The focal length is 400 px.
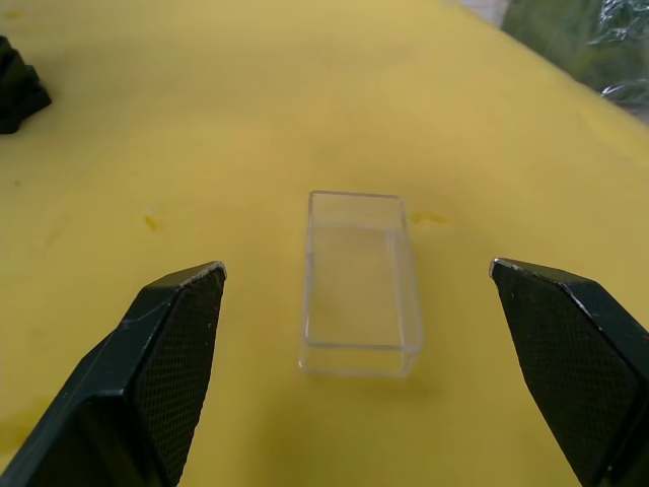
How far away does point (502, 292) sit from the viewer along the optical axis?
9.7cm

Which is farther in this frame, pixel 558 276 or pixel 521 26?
pixel 521 26

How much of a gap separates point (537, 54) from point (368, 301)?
0.247 m

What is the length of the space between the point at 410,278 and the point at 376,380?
3.5cm

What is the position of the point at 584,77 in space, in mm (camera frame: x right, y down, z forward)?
(176, -113, 271)

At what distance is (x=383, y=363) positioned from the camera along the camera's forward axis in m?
0.116

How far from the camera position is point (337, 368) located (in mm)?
116

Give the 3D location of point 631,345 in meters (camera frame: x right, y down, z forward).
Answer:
(0.047, 0.016, 0.061)

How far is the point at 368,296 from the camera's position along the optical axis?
0.130 metres

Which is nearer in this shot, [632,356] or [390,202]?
[632,356]

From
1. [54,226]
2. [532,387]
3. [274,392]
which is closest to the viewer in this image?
[532,387]

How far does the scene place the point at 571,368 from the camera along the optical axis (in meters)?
0.071

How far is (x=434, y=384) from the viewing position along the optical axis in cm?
10.8

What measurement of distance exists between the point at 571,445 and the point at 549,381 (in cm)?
1.1

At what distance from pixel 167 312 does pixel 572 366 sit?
0.234 ft

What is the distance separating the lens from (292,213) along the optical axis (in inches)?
6.25

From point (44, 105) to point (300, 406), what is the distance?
189 mm

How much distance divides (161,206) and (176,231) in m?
0.016

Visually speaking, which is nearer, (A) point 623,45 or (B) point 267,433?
(B) point 267,433

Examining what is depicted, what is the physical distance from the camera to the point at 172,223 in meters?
0.153

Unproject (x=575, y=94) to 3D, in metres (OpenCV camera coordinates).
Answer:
(0.151, -0.090, 0.241)

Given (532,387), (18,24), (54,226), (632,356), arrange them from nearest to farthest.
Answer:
(632,356)
(532,387)
(54,226)
(18,24)

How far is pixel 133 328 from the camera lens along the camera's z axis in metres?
0.065
